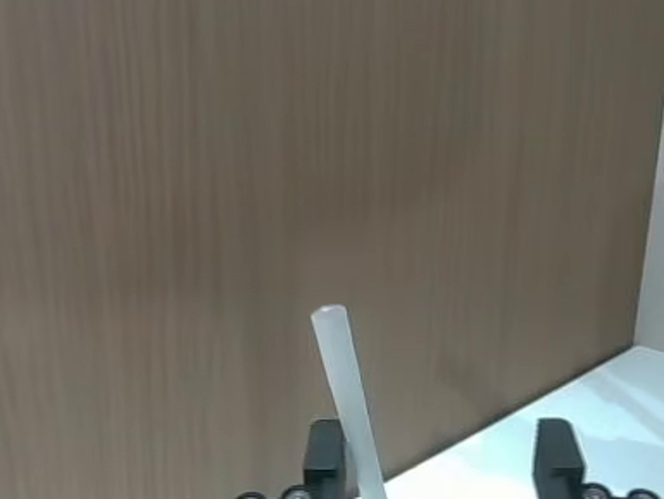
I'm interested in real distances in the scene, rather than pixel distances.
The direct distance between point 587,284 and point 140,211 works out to 47.1 cm.
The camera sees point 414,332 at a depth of 47.7 cm.
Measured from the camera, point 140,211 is 32.4 cm away.
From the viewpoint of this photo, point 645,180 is 69.1 cm away.
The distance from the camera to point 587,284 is 64.7 cm.
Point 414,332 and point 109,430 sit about 22.1 cm from each other.
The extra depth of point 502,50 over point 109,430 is 15.1 cm.
